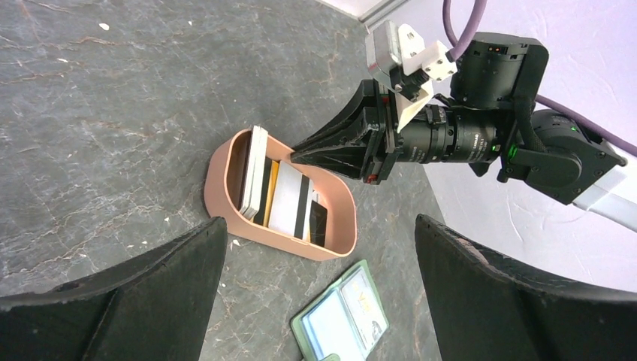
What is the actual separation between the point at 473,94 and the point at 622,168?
0.139m

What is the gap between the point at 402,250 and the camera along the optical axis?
57.2 cm

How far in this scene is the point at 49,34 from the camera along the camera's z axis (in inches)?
9.73

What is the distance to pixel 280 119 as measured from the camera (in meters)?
0.429

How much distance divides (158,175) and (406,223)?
46.2 centimetres

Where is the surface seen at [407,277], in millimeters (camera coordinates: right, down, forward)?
(144, 164, 556)

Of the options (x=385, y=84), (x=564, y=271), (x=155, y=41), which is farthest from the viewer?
(x=564, y=271)

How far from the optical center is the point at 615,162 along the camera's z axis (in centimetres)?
26.8

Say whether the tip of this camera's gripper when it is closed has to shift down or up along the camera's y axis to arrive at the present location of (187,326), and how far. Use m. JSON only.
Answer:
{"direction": "down", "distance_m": 0.028}

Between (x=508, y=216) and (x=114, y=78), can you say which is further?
(x=508, y=216)

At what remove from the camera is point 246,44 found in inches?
16.69

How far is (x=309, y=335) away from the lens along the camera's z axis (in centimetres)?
34.0

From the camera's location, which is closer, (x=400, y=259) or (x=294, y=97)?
(x=294, y=97)

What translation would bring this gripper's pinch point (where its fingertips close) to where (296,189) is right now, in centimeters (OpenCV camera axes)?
(-2.9, -1.0, 22.2)

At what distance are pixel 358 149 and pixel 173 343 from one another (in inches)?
10.13

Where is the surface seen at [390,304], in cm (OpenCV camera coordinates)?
(10.1, 18.5, 48.7)

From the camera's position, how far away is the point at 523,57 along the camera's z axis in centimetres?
26.3

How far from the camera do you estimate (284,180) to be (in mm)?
361

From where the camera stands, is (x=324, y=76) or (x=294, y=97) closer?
(x=294, y=97)

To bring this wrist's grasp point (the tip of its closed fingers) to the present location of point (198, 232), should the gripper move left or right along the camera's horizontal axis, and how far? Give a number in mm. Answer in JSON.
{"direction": "left", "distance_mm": 44}

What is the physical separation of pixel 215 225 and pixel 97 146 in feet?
0.590

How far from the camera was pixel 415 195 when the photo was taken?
0.695 meters

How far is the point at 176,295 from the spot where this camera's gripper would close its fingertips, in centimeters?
6.9

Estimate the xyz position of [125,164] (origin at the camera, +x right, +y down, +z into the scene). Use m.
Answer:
(-0.160, -0.014, 0.261)

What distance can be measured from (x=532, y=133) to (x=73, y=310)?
0.324m

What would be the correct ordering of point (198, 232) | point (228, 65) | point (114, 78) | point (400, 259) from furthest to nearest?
point (400, 259) > point (228, 65) > point (114, 78) > point (198, 232)
